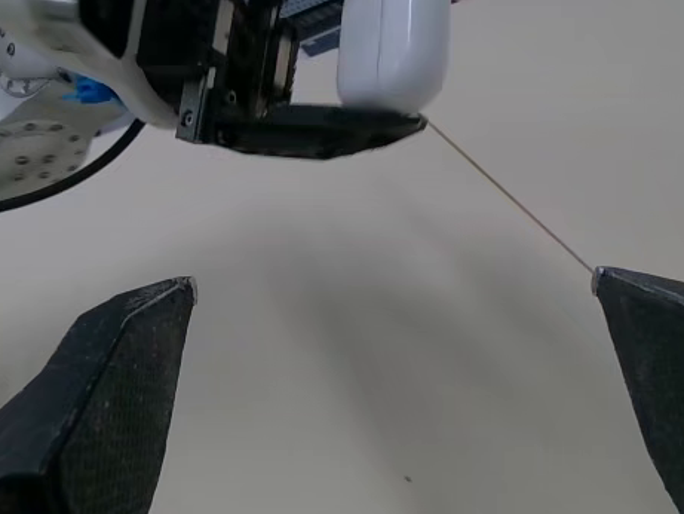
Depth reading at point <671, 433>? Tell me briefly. Somewhere near 7.9 cm.
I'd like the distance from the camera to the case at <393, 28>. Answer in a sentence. The depth is 16.2 cm.
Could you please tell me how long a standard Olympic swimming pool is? 50 metres
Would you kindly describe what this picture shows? A black robot gripper holds a smooth, rounded white object with a thin tan line running from near it towards one of the two dark fingers in the foreground, above a pale surface.
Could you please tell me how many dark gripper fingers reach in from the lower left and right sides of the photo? There are two of them, one on each side.
